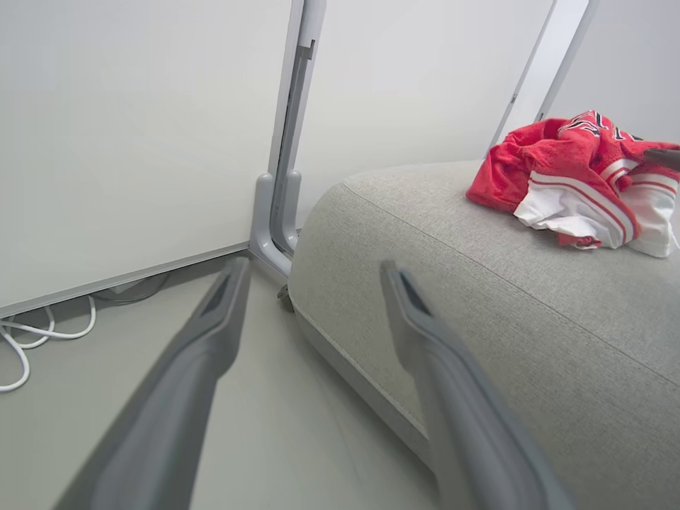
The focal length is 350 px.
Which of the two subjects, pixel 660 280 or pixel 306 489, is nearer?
pixel 660 280

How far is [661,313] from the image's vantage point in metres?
0.318

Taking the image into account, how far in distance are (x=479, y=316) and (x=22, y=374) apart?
629 millimetres

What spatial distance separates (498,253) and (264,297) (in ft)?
1.660

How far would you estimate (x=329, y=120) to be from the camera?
75.7cm

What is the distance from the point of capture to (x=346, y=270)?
467 mm

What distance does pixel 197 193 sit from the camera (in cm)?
61.7

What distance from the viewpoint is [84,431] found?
44.0cm

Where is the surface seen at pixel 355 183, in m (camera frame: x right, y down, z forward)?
(0.023, -0.104, 0.501)

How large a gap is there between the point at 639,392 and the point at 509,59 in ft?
3.998

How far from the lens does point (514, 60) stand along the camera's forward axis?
1183 mm

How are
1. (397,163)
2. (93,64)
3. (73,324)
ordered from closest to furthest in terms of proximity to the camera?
(93,64) → (73,324) → (397,163)

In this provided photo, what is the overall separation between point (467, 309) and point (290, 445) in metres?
0.326

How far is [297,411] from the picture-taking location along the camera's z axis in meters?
0.543

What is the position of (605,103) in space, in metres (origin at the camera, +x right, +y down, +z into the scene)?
(0.882, -0.501, 1.127)

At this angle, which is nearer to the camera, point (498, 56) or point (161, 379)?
point (161, 379)

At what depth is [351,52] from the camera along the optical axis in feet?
2.282

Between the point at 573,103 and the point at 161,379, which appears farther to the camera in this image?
the point at 573,103

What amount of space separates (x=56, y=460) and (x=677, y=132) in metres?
1.642

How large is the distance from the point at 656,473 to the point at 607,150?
12.34 inches

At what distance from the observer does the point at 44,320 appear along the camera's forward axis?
0.555m

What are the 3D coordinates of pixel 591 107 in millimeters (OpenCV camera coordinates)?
(855, -501, 1158)

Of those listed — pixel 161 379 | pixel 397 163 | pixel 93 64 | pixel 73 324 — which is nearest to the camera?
pixel 161 379
